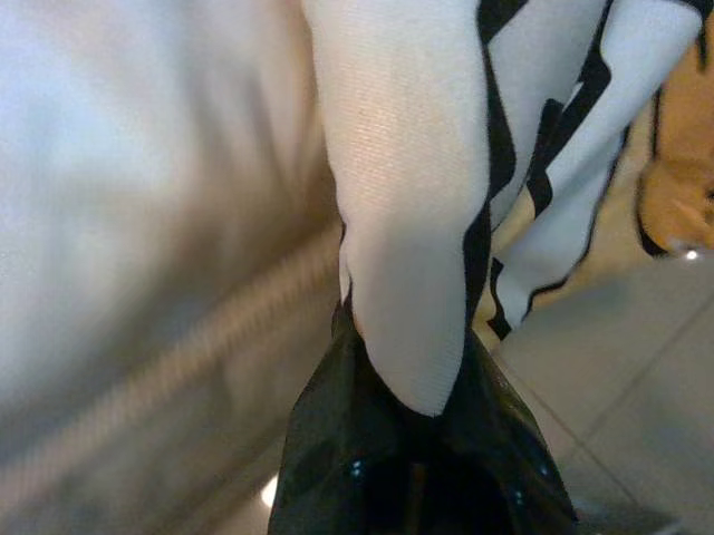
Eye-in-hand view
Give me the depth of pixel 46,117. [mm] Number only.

118

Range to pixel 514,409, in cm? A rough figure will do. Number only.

6

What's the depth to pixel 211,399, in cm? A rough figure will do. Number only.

20

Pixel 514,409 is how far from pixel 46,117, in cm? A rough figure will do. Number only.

13

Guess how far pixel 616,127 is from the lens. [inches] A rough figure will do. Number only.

4

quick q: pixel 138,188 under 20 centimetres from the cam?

yes

